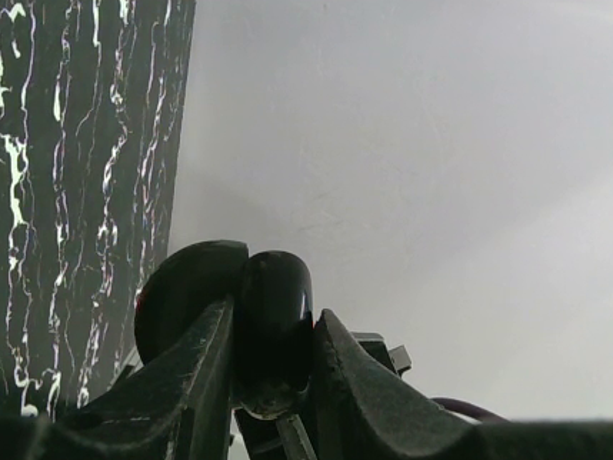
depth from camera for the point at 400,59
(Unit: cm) 72.0 cm
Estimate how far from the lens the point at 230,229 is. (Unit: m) 0.806 m
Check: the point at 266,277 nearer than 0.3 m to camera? Yes
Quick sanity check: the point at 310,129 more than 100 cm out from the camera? No
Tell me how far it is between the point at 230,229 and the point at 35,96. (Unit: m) 0.478 m
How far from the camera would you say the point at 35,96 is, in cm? 33.9 cm
